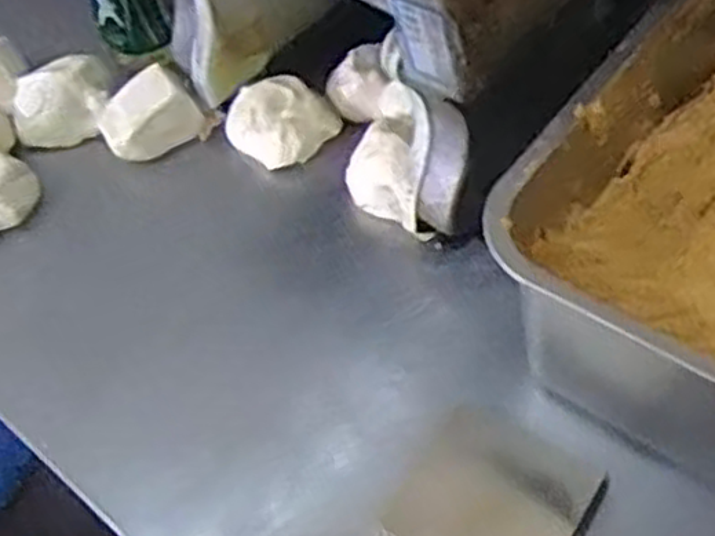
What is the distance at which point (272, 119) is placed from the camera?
29.21 inches

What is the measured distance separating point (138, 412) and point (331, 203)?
0.23 m

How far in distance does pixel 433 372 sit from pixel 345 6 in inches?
11.77

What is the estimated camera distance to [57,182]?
0.78 metres

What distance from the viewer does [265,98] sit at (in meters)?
0.75

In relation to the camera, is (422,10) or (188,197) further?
(188,197)

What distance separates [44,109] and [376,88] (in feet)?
0.87

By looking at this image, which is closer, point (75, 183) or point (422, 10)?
point (422, 10)

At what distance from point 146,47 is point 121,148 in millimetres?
122

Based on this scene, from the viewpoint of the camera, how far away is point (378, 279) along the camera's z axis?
0.70 meters

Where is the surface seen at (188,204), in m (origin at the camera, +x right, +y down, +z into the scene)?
(-0.133, -0.049, 0.764)

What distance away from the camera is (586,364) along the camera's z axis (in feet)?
1.83

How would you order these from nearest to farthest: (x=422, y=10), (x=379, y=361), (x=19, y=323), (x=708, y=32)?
(x=422, y=10) < (x=708, y=32) < (x=379, y=361) < (x=19, y=323)

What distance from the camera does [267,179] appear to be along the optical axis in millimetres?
750

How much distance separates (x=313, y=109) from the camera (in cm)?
74.8

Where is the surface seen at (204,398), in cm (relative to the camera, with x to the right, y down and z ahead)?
(-12.0, 10.4, 74.9)

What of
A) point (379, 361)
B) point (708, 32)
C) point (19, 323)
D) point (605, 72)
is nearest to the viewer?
point (605, 72)

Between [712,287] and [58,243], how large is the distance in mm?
492

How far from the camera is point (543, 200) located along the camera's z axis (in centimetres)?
53.5

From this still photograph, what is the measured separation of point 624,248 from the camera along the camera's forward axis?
594mm

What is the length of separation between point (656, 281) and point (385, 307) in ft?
0.67

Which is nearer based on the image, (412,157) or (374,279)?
(412,157)

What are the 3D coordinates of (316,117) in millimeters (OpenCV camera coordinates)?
(-31, -116, 747)
